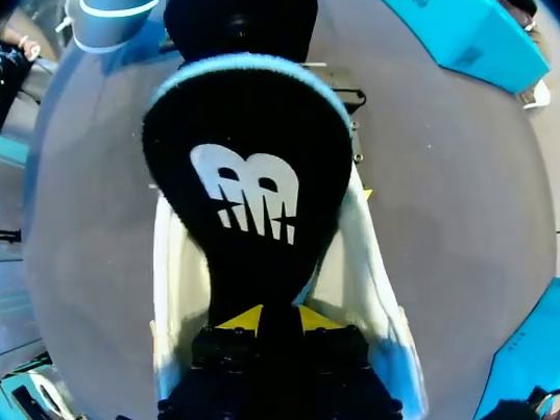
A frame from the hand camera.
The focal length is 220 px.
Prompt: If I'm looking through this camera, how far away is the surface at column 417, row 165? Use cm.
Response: 16.7 centimeters.

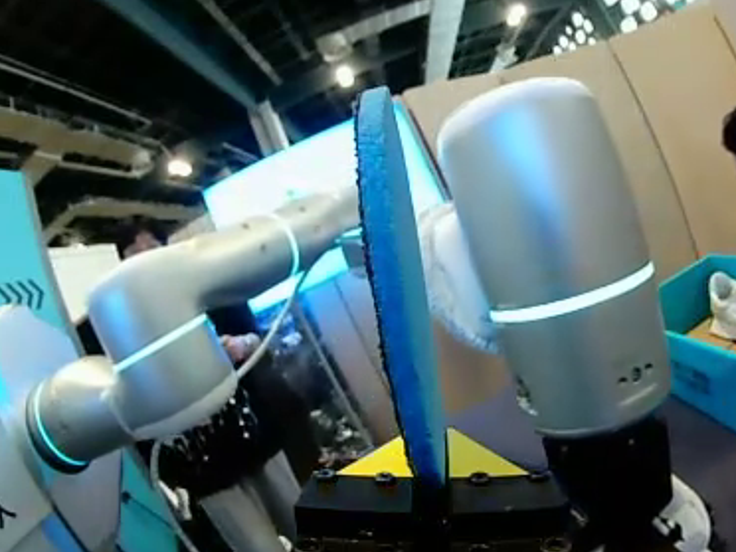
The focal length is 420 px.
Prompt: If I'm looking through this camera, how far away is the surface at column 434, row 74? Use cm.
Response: 581.8 centimeters.

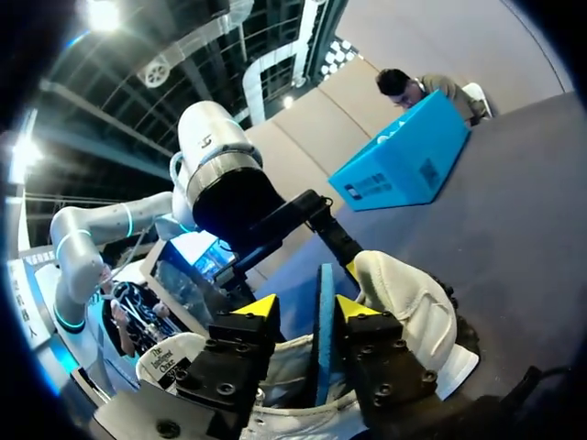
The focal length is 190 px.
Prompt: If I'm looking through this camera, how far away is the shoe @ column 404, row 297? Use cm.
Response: 8.5 centimeters.

